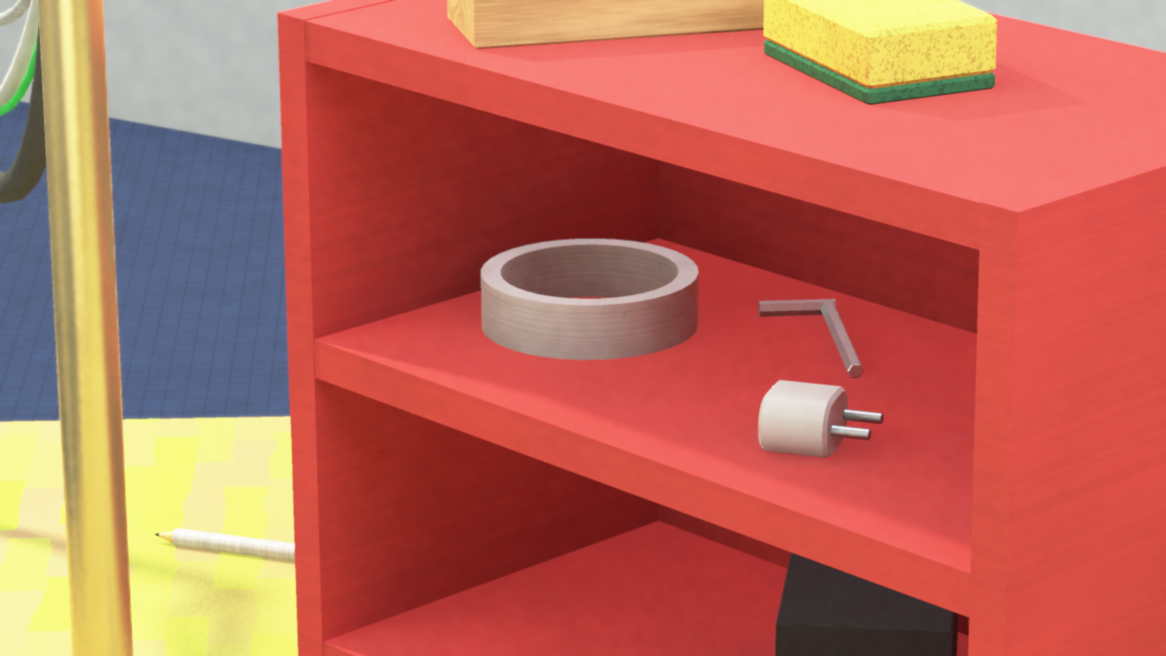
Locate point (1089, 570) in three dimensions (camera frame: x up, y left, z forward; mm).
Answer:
(-88, -184, 1419)

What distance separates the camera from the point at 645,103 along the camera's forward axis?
1.481 m

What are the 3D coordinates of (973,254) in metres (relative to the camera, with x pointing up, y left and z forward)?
(0.031, -0.164, 1.644)

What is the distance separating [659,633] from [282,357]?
3341mm

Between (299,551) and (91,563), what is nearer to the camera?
(91,563)

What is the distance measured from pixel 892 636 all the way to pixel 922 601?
3.2 centimetres

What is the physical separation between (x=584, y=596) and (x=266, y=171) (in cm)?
412.7

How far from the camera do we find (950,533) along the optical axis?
1436mm

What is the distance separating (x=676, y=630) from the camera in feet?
5.593

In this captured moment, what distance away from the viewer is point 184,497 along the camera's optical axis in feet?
6.264

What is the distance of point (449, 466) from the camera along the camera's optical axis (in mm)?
1725

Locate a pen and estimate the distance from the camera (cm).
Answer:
[229,544], 183.5 cm

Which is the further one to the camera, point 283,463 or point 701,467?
point 283,463

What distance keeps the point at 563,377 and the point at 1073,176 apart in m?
0.295

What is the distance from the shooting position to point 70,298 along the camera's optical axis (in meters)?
1.501

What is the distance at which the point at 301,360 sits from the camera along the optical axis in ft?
5.446

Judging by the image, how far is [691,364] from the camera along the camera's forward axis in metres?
1.618

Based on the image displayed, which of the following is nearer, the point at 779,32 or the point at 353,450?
the point at 779,32
